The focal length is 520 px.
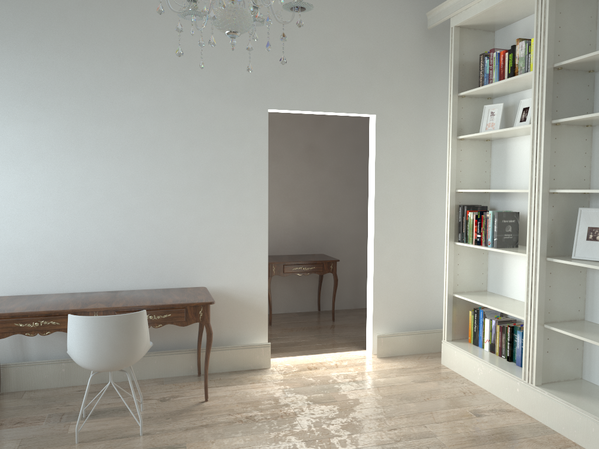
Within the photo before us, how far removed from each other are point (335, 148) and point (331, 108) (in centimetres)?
175

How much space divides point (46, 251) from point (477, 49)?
352 cm

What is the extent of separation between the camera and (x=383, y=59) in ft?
13.9

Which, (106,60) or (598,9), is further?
(106,60)

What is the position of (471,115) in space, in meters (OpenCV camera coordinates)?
(1.34, -0.85, 4.05)

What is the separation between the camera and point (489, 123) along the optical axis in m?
3.85

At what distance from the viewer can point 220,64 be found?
3.87m

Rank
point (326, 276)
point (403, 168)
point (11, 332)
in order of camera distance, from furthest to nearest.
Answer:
1. point (326, 276)
2. point (403, 168)
3. point (11, 332)

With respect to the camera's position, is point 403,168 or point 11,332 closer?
point 11,332

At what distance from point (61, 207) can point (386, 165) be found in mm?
2505

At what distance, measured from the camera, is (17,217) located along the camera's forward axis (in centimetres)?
355

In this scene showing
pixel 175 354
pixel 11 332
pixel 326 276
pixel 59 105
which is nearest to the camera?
pixel 11 332

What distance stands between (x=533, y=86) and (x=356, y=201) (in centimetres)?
301

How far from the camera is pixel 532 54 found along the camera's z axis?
11.1 ft

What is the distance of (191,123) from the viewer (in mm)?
3835

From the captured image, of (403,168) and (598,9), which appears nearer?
(598,9)

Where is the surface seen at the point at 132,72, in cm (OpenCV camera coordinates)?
(-119, -108, 370)

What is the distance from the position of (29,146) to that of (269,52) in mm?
1845

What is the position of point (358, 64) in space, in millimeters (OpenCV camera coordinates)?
(474, -1289, 4178)

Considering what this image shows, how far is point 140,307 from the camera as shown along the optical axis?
3.20 metres

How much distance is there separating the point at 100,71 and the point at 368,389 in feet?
9.53

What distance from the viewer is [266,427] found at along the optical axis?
302cm

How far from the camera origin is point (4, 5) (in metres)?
3.44
